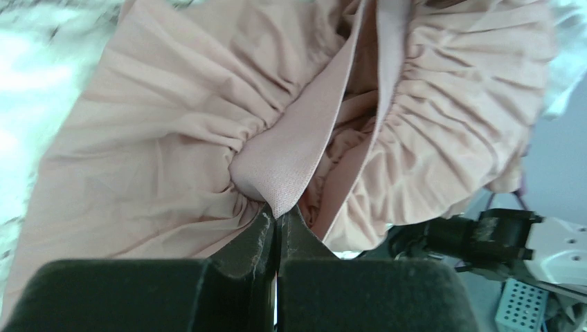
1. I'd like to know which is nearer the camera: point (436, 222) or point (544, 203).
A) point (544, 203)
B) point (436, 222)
B) point (436, 222)
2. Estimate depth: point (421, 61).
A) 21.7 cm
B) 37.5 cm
A) 21.7 cm
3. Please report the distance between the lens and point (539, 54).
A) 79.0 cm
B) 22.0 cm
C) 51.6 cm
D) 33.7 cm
B) 22.0 cm
